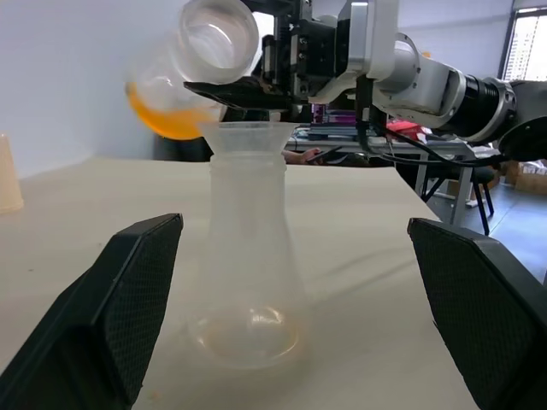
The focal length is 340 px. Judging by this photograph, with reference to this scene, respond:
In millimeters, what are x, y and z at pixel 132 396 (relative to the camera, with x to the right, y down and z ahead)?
(-28, 39, 67)

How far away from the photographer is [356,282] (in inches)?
12.28

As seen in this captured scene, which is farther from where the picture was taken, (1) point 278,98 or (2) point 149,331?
(1) point 278,98

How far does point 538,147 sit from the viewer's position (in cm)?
31.1

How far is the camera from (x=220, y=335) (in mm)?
234

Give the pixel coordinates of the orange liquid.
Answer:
(168, 117)

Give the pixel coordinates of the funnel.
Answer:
[247, 137]

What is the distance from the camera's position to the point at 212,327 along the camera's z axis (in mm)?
240

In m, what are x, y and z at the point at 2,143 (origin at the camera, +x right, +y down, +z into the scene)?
(-0.404, -0.093, 0.495)

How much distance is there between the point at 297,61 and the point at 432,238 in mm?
164

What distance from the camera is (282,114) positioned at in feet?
0.829

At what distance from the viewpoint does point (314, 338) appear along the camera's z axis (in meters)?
0.234

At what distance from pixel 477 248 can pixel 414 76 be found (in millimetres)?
258

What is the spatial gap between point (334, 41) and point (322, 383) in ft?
0.700

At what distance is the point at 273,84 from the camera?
23.6 centimetres

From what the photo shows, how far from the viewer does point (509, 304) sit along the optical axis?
0.061 metres

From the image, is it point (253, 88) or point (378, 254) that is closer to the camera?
point (253, 88)

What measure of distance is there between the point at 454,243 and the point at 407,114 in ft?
0.910
